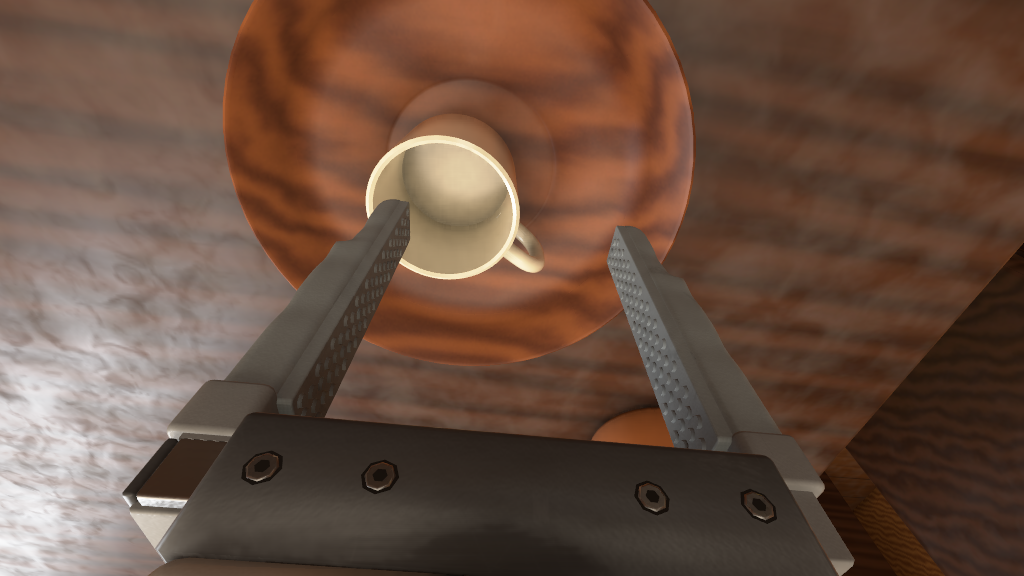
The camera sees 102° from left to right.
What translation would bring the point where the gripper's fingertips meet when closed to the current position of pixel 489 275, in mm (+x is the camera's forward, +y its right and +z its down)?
(180, -19, 12)

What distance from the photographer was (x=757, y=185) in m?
0.321

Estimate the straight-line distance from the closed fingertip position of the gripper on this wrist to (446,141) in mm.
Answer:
86

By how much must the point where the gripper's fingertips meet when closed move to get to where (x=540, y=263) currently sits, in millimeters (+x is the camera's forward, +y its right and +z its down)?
(115, 19, 6)

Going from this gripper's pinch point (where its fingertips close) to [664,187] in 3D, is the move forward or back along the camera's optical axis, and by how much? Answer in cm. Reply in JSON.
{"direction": "forward", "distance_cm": 10.3}

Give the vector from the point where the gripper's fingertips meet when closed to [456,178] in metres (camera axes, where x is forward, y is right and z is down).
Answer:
(0.137, -0.040, -0.058)

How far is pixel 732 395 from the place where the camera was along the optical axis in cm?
9.0

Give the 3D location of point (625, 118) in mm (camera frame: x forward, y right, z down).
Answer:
(271, 74, -111)

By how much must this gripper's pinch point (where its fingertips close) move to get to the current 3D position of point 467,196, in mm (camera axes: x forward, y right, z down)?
(145, -33, -46)

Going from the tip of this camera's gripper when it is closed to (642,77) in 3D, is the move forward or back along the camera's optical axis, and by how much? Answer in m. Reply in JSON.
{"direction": "forward", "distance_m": 0.076}

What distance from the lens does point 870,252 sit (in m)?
0.353

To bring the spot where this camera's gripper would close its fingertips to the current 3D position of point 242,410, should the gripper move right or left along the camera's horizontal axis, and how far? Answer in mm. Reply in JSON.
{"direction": "left", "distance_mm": 45}

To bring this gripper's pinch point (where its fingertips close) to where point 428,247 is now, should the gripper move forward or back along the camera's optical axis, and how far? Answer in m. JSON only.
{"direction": "forward", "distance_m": 0.122}

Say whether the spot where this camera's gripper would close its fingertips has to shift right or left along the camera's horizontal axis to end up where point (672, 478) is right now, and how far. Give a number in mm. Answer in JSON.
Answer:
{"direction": "right", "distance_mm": 23}

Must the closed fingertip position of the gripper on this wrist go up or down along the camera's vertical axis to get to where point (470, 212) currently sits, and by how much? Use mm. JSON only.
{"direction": "up", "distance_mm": 35}

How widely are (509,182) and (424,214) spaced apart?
107mm

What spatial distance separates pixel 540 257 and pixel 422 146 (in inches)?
4.47

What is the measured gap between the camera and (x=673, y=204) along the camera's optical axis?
26.7 cm

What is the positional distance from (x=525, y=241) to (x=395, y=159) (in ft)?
0.347

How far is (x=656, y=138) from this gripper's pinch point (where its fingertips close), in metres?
0.149
